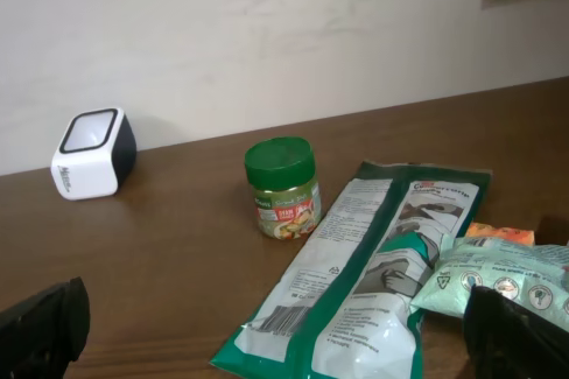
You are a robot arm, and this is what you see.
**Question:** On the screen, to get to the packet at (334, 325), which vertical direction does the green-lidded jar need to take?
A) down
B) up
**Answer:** A

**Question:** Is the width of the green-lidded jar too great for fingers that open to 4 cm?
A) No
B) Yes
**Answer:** B

